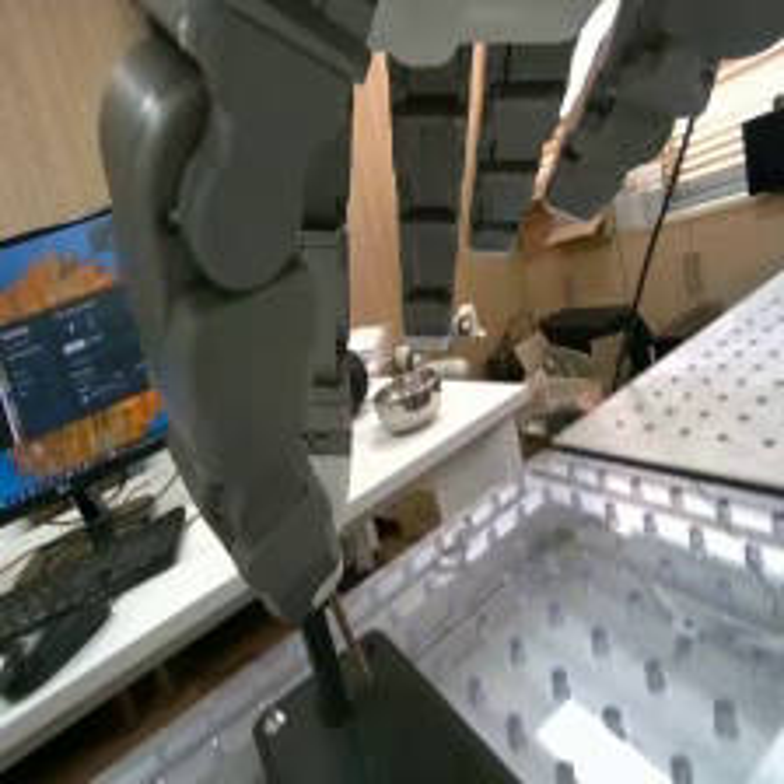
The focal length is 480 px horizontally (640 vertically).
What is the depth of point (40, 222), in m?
2.15
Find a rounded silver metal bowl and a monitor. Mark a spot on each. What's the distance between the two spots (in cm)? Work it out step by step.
Rounded silver metal bowl: at (407, 404), depth ≈ 74.4 cm
Monitor: at (78, 404), depth ≈ 79.9 cm
Offset in the image plane ≈ 55.1 cm
Depth offset = 79.9 - 74.4 = 5.5 cm
Distance = √(offset in the image plane² + depth offset²) = √(55.1² + 5.5²) = 55.4 cm
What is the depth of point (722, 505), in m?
0.25
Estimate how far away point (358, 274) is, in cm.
270.0
